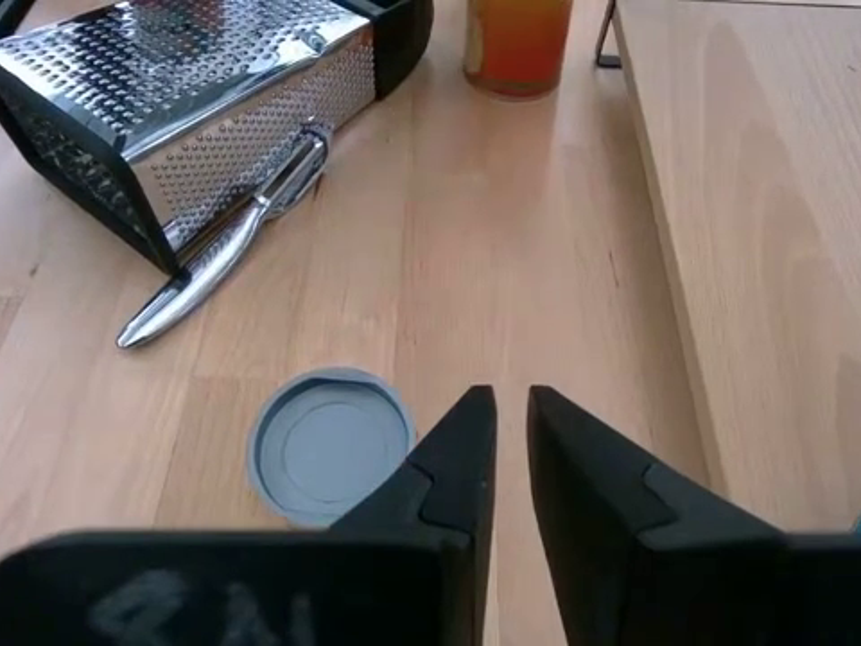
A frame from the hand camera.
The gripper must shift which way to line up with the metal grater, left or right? Horizontally, the metal grater is offset from the gripper to the left.
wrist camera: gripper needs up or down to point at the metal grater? In image space, the end effector points at the metal grater after moving up.
